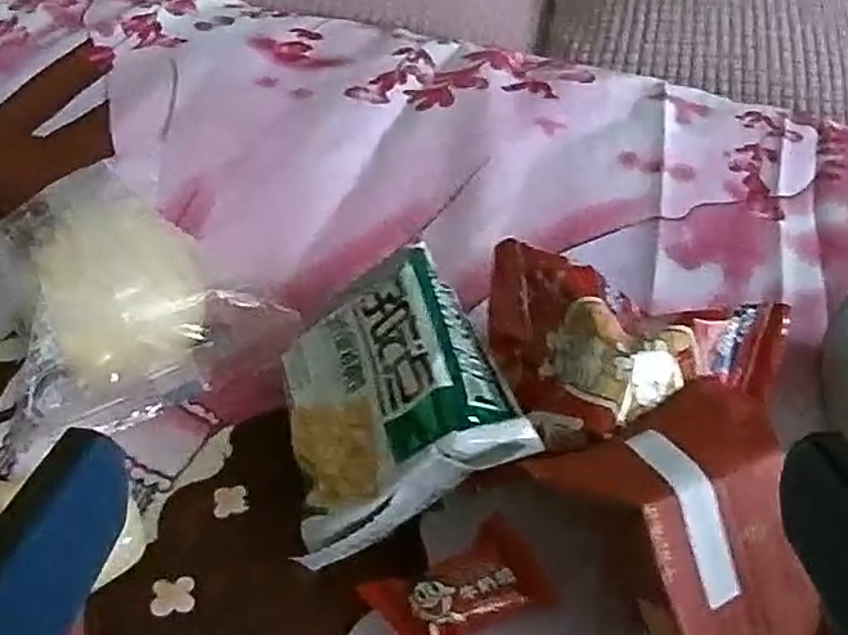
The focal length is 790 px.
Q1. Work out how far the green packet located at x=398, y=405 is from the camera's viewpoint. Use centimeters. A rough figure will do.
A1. ~18 centimeters

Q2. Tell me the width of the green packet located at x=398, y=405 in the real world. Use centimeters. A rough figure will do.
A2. ~5 centimeters

